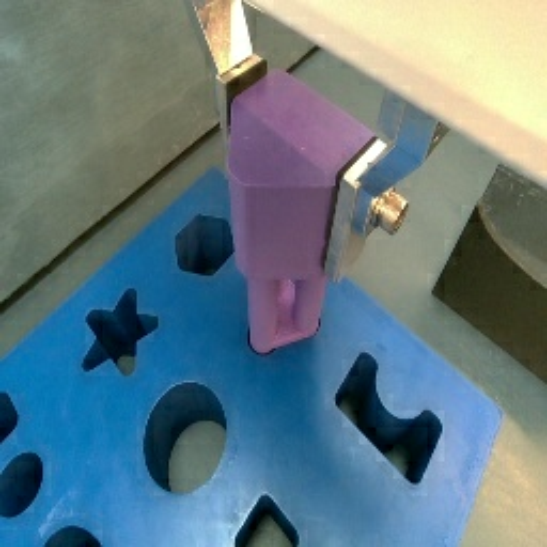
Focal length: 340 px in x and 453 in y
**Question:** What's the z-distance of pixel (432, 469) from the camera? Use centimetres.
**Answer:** 16.5 cm

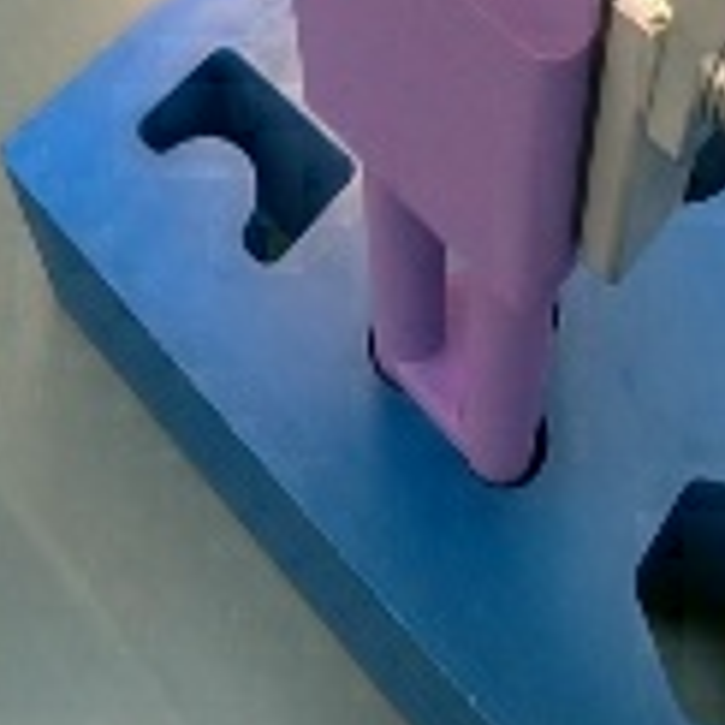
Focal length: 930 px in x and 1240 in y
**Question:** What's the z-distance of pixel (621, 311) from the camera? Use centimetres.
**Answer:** 20.8 cm

